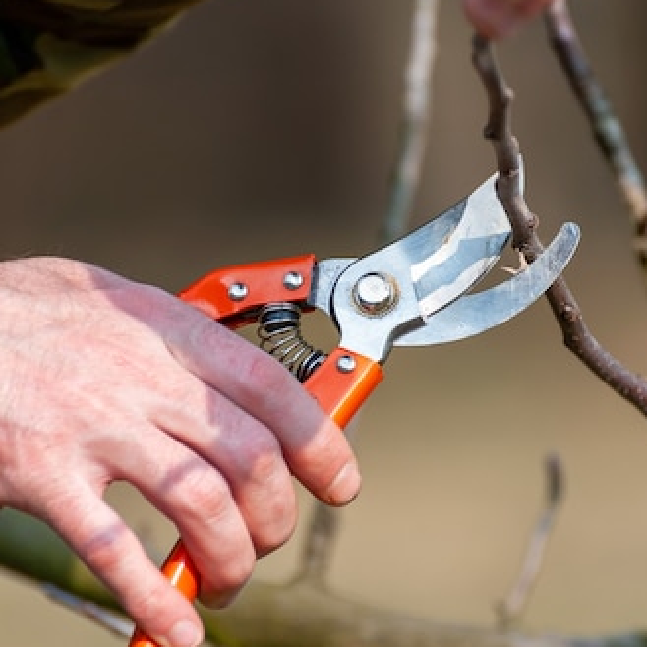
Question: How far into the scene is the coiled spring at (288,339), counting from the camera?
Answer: Approximately 845 mm.

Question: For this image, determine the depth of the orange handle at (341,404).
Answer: Approximately 815 mm.

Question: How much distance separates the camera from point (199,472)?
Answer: Approximately 764 mm.

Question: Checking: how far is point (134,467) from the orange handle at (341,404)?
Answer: Approximately 78 mm.

